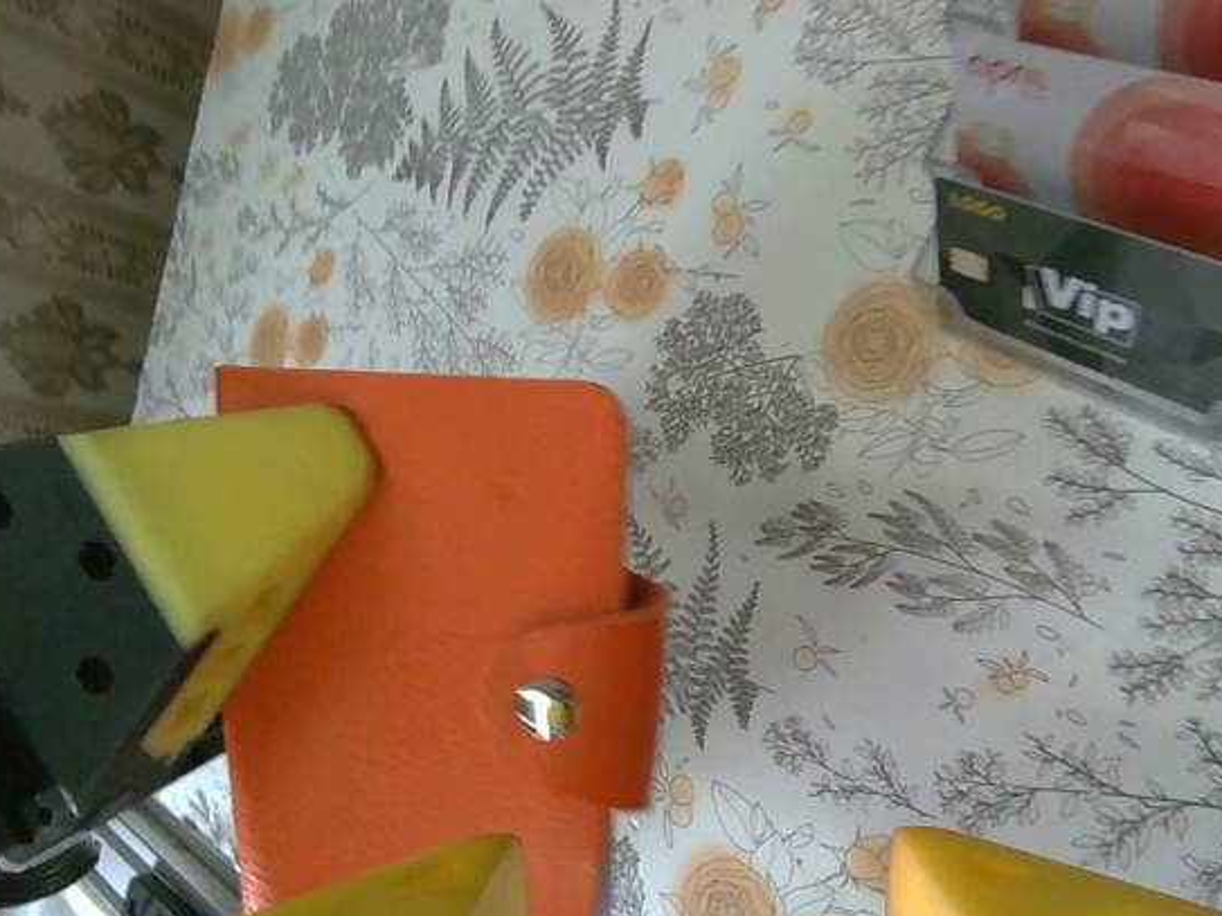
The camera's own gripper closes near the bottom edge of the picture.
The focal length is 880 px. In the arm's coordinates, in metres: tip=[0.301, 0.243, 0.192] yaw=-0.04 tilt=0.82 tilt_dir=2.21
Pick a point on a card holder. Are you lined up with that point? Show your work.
Card holder: at (424, 563)
Going straight down, the gripper lands at: (1067, 756)
Gap right in the picture ≈ -0.064 m
Gap up in the picture ≈ 0.041 m
Picture right, in the arm's axes = (cos(yaw), sin(yaw)) = (cos(-0.04), sin(-0.04)) = (0.999, -0.040)
Picture up, in the arm's axes = (-sin(yaw), cos(yaw)) = (0.040, 0.999)
Move = gap right · picture right + gap up · picture up = -0.064 · (0.999, -0.040) + 0.041 · (0.040, 0.999) = (-0.062, 0.044) m
Goal = tip + move = (0.301, 0.243) + (-0.062, 0.044) = (0.239, 0.287) m
Distance to move = √((-0.062)² + 0.044²) = 0.076 m
Lined up (within 0.02 m)? 0.076 ≥ 0.02, so no
